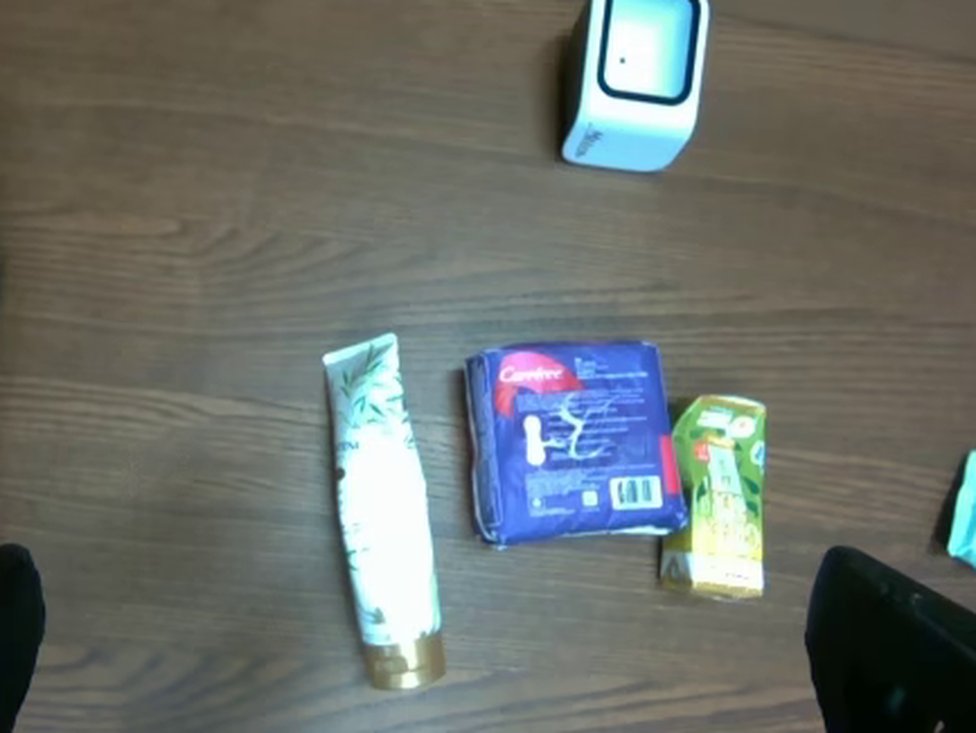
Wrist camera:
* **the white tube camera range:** 17.7 inches.
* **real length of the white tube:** 8.2 inches.
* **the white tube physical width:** 2.1 inches.
